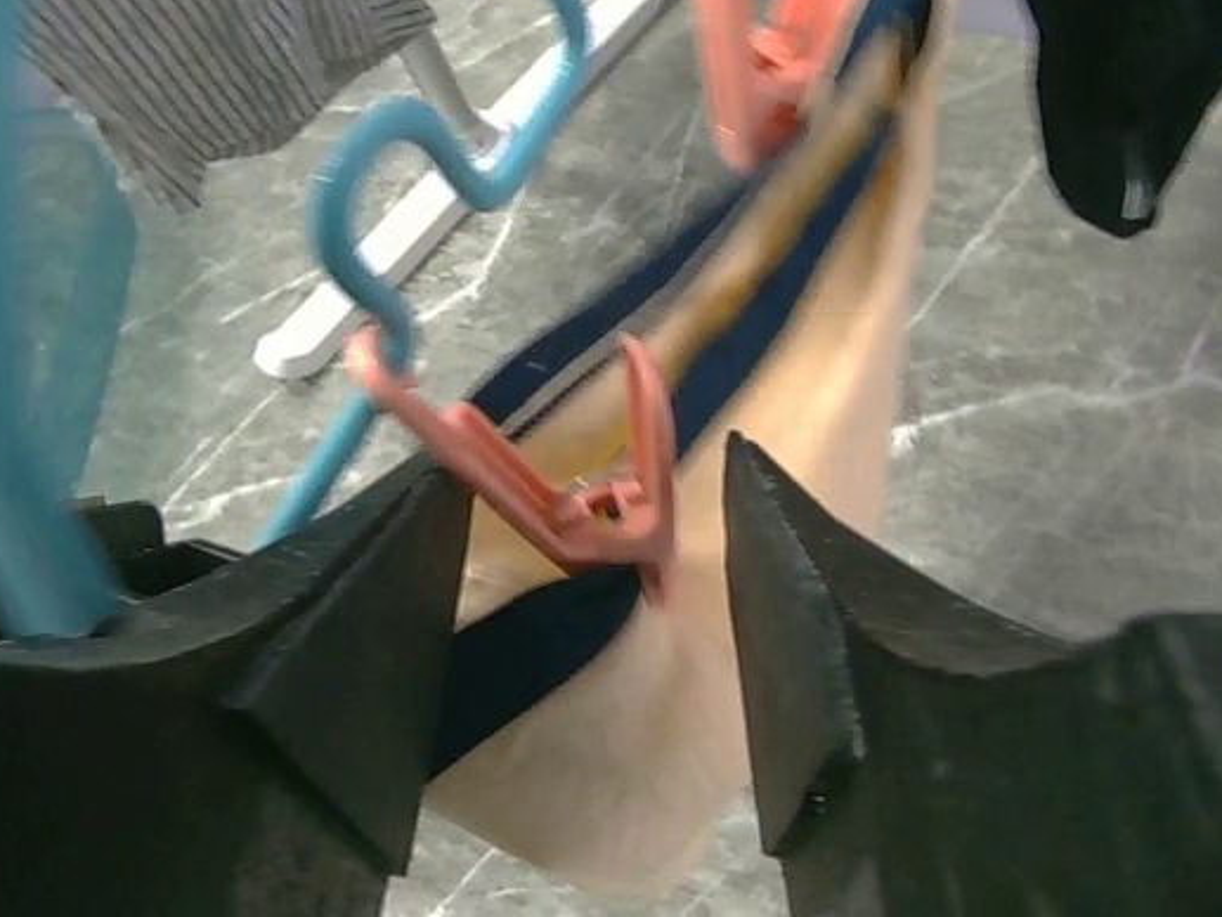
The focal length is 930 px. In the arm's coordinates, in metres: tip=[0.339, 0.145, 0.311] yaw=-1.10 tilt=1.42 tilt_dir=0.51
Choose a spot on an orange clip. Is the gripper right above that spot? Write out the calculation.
Orange clip: at (599, 521)
Spot straight below the gripper: (599, 470)
Offset right in the picture ~ 0.000 m
Offset up in the picture ~ -0.009 m
Picture right, in the arm's axes = (cos(yaw), sin(yaw)) = (cos(-1.10), sin(-1.10)) = (0.454, -0.891)
Picture up, in the arm's axes = (-sin(yaw), cos(yaw)) = (0.891, 0.454)
Move = offset right * picture right + offset up * picture up = 0.000 * (0.454, -0.891) + (-0.009) * (0.891, 0.454) = (-0.008, -0.004) m
New position = tip + move = (0.339, 0.145) + (-0.008, -0.004) = (0.331, 0.141) m
Distance to move = sqrt((-0.008)**2 + (-0.004)**2) = 0.009 m
Lined up (within 0.02 m)? 0.009 < 0.02, so yes
